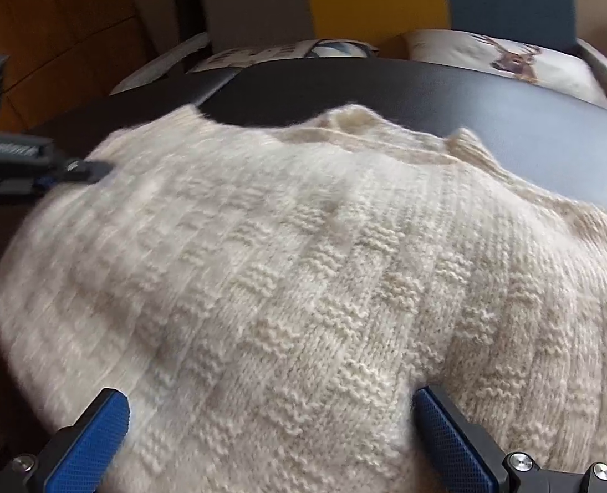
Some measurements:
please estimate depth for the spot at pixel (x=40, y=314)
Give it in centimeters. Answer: 15.5 cm
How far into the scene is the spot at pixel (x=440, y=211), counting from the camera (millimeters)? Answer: 141 mm
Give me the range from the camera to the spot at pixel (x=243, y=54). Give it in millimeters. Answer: 812 mm
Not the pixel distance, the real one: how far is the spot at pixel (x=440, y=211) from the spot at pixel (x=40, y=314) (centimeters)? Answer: 22.0 cm
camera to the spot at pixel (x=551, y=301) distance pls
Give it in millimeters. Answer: 101 mm
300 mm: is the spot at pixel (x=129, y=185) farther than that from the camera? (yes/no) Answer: no
